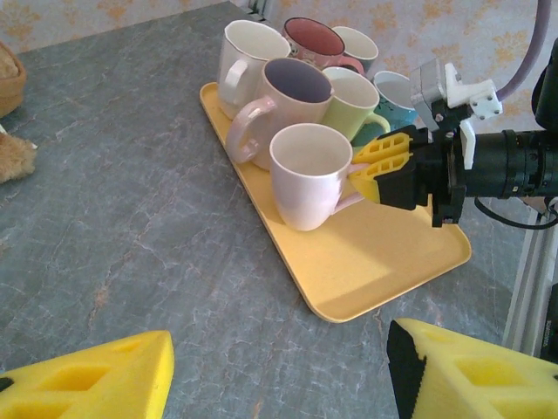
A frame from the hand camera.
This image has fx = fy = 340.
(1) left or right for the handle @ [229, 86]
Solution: left
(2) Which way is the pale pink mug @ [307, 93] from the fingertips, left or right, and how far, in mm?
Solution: 32 mm right
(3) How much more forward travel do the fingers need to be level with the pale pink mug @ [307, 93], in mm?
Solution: about 362 mm
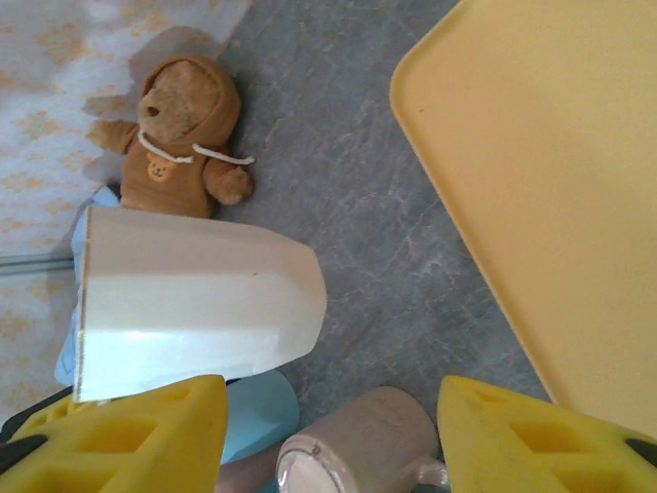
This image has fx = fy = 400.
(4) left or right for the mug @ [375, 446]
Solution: right
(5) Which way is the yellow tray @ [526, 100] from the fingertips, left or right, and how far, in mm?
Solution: 135 mm right
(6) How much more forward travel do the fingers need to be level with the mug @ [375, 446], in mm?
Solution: about 135 mm
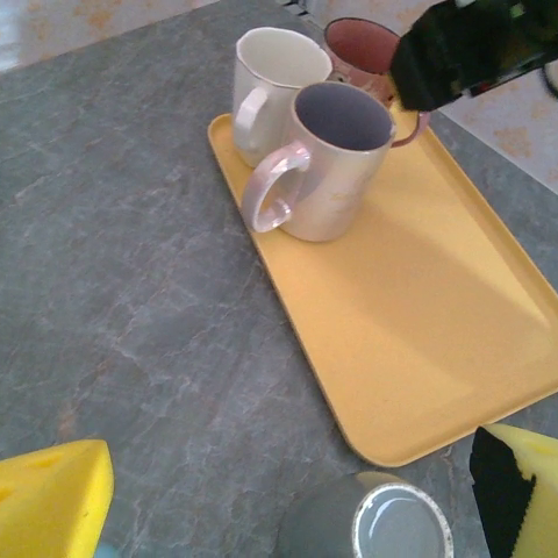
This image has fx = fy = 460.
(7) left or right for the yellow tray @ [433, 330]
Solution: right
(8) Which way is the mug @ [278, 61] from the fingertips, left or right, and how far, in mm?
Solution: 12 mm left
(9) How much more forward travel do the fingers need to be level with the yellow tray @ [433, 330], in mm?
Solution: about 280 mm
